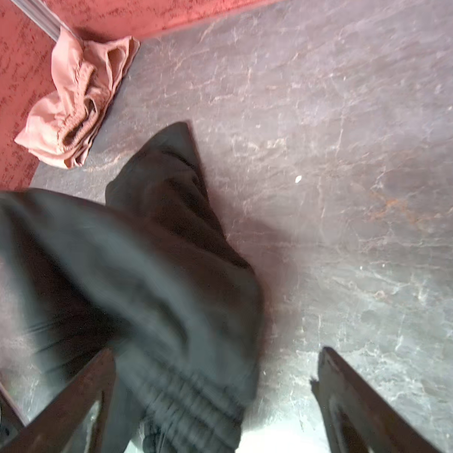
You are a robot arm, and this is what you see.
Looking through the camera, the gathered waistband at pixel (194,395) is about 23 cm away.
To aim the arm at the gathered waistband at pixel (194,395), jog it 1 cm left and 15 cm down.
